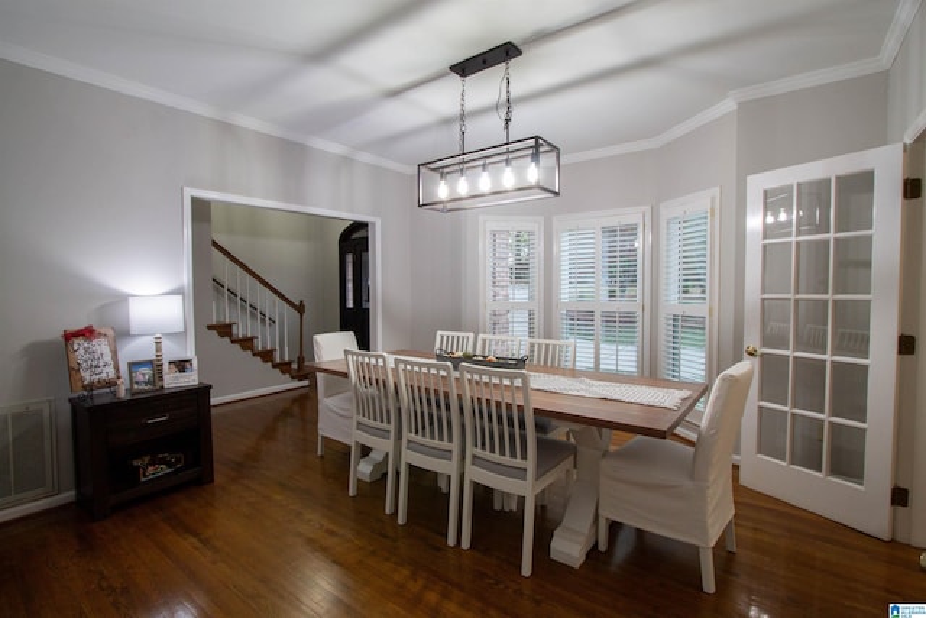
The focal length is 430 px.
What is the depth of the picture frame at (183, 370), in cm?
299.9
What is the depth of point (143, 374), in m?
2.88
